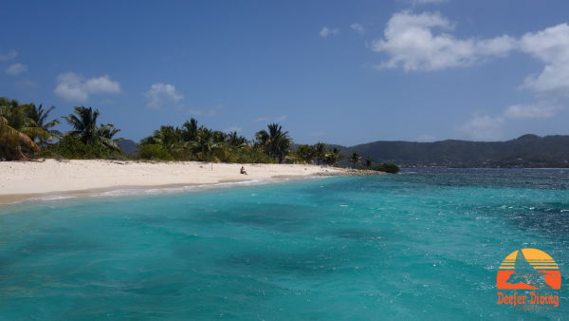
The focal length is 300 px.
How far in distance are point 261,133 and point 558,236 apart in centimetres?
5629

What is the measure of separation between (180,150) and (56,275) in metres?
35.7

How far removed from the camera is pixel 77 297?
15.1 feet

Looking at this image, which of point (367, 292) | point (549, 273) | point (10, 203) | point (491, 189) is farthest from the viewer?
point (491, 189)

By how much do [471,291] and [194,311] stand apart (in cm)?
443

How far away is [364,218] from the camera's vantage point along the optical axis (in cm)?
1155

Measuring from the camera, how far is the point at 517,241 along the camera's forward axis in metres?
8.27

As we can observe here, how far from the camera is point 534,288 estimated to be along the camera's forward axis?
513 centimetres

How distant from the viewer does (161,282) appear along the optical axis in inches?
207

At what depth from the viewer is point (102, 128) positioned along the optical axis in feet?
113

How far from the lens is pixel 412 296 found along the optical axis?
4.84 metres

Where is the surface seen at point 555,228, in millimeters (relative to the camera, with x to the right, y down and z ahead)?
(8909, 2231, 10008)

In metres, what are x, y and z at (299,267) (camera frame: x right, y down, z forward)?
(0.30, 2.14, 6.11)

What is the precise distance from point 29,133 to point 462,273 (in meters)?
31.9

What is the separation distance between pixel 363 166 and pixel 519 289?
7020cm

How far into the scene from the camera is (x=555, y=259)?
669cm

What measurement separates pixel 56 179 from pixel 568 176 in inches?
3349

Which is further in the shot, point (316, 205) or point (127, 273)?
point (316, 205)

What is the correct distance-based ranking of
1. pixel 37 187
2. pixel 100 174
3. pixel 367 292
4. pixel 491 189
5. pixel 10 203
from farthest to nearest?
pixel 491 189 > pixel 100 174 > pixel 37 187 > pixel 10 203 > pixel 367 292

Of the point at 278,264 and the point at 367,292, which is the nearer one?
the point at 367,292

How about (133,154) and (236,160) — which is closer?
(133,154)

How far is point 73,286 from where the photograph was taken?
502cm

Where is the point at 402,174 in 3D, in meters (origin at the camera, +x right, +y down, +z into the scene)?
(25.55, 2.98, 65.81)
